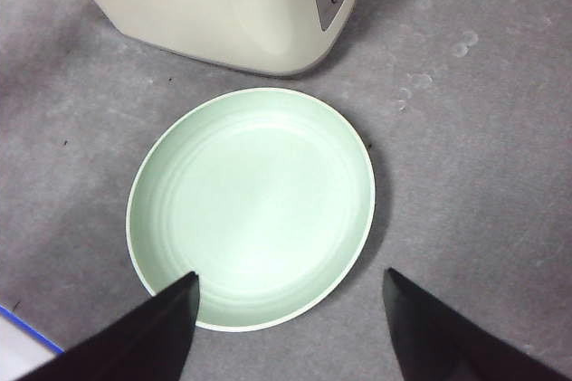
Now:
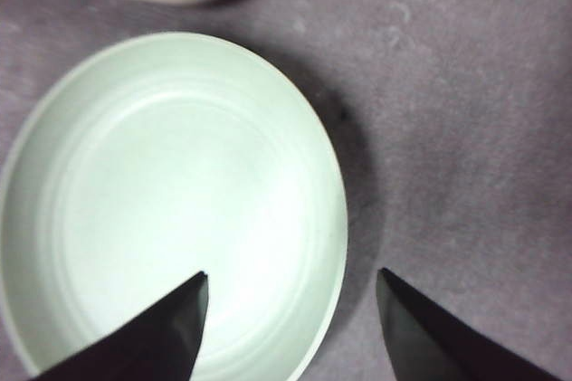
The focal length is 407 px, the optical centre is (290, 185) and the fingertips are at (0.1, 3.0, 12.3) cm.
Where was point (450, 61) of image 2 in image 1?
[434, 120]
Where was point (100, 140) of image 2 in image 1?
[208, 150]
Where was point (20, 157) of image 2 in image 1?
[153, 155]
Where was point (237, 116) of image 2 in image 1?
[302, 140]
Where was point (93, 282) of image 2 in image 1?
[189, 239]
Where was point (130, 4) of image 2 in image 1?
[236, 75]
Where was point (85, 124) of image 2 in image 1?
[199, 139]
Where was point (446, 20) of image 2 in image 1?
[432, 99]
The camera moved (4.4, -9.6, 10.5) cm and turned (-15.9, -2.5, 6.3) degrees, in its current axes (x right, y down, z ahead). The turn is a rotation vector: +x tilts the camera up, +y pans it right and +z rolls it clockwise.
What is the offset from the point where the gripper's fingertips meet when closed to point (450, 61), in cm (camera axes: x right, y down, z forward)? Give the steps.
Same point in image 1: (434, 120)
Lens distortion: small
With the camera's turn undone = (434, 120) rotated by (15.9, 2.5, -6.3) degrees = (454, -26)
Shift in y = -26 - 61 = -87 px
Pixels from centre = -26 - 185 = -211 px
Depth = (focal length × move down - pixels from centre × move ahead) / shift = (407 × (-9.6) - (-211) × 10.5) / (-87) = (-3907.2 - (-2215.5)) / (-87) = -1691.7 / (-87) = 19.4 cm
Right of the camera = (x - centre x) × depth / focal length = (450 - 290) × 19.4 / 407 = 7.6 cm
Down from the camera = (y - centre y) × depth / focal length = (61 - 185) × 19.4 / 407 = -5.9 cm
Offset = (right, down, depth) - fingertips = (7.6, -5.9, 19.4) - (0.1, 3.0, 12.3) = (7.5, -8.9, 7.1) cm
Would closing now pinch that exact spot? no
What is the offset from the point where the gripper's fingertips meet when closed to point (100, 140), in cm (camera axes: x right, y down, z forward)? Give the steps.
Same point in image 1: (208, 150)
Lens distortion: small
With the camera's turn undone = (208, 150) rotated by (15.9, 2.5, -6.3) degrees = (212, 40)
Shift in x = 212 - 100 = 112 px
Pixels from centre = 212 - 290 = -78 px
Depth = (focal length × move right - pixels from centre × move ahead) / shift = (407 × 4.4 - (-78) × 10.5) / 112 = (1790.8 - (-819)) / 112 = 2609.8 / 112 = 23.3 cm
Right of the camera = (x - centre x) × depth / focal length = (100 - 290) × 23.3 / 407 = -10.9 cm
Down from the camera = (y - centre y) × depth / focal length = (140 - 185) × 23.3 / 407 = -2.6 cm
Offset = (right, down, depth) - fingertips = (-10.9, -2.6, 23.3) - (0.1, 3.0, 12.3) = (-11.0, -5.6, 11.0) cm
Would closing now pinch that exact spot? no
